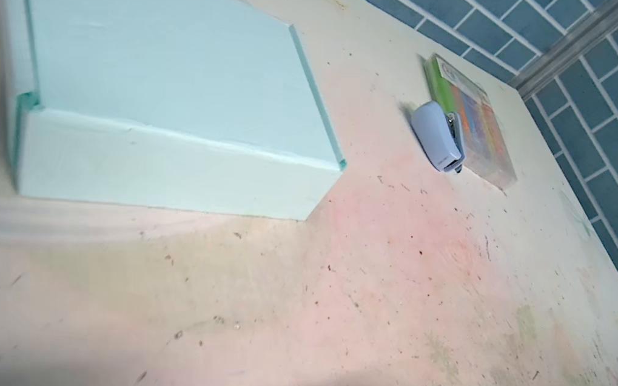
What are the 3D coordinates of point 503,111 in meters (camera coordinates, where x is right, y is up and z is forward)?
(0.291, 0.106, 0.673)

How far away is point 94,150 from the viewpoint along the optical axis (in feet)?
0.51

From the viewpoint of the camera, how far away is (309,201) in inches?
9.50

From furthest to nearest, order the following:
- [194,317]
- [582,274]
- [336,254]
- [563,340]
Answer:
[582,274] → [563,340] → [336,254] → [194,317]

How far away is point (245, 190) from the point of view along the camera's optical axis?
0.21 metres

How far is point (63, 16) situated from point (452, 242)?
0.31 m

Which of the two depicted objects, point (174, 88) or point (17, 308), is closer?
point (17, 308)

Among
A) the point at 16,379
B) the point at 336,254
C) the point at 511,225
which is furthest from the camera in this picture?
the point at 511,225

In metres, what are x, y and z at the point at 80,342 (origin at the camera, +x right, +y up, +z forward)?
(-0.086, -0.052, 0.141)

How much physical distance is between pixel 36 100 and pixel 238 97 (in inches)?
3.50

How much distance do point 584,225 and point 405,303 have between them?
0.52 meters

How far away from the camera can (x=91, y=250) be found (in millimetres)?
163

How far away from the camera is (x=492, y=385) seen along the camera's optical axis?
0.28 m

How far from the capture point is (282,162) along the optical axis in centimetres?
20.6

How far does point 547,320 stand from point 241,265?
339 millimetres

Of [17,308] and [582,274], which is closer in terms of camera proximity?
[17,308]

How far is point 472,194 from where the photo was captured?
0.44 metres

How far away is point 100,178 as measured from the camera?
16.7 centimetres

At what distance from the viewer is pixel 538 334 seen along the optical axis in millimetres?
371

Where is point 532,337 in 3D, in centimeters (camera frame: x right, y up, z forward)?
(19.9, -12.3, 35.9)

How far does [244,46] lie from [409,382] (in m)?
0.20

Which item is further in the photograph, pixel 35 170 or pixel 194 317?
pixel 194 317

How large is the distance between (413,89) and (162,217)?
36.0 cm
